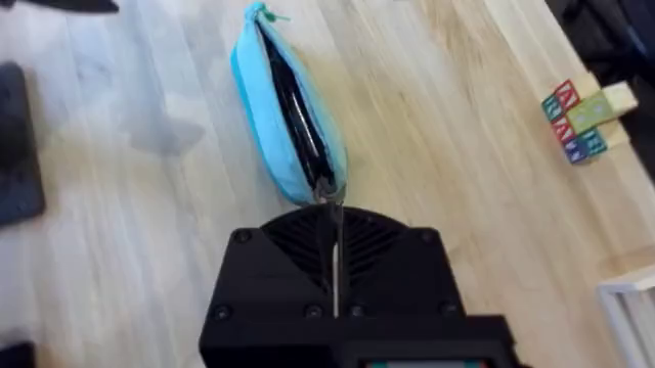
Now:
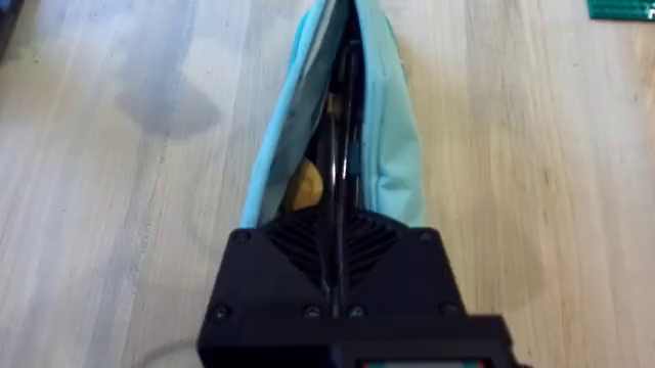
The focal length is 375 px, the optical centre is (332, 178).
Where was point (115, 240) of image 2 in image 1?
[177, 225]
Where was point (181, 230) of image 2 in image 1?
[215, 203]
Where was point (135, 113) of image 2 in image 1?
[150, 149]
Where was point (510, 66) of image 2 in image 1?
[361, 42]
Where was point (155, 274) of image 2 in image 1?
[211, 232]
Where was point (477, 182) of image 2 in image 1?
[368, 112]
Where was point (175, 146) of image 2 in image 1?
[186, 158]
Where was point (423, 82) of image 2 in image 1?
[317, 67]
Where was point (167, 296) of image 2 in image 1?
[225, 241]
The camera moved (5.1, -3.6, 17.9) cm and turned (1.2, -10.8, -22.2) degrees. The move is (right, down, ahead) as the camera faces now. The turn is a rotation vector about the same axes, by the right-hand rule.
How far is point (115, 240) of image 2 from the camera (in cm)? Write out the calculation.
Match in image 1: (177, 225)
Lens distortion: small
Without the rotation = (177, 225) rotated by (-1.2, 10.8, 22.2) degrees = (246, 184)
Shift in x = 246 - 115 = 131 px
Pixels from centre = 246 - 332 = -86 px
Depth = (focal length × move right - pixels from centre × move ahead) / shift = (375 × 5.1 - (-86) × 17.9) / 131 = (1912.5 - (-1539.4)) / 131 = 3451.9 / 131 = 26.4 cm
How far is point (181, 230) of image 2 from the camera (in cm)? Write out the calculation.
Match in image 1: (215, 203)
Lens distortion: small
Without the rotation = (215, 203) rotated by (-1.2, 10.8, 22.2) degrees = (285, 179)
Shift in x = 285 - 181 = 104 px
Pixels from centre = 285 - 332 = -47 px
Depth = (focal length × move right - pixels from centre × move ahead) / shift = (375 × 5.1 - (-47) × 17.9) / 104 = (1912.5 - (-841.3)) / 104 = 2753.8 / 104 = 26.5 cm
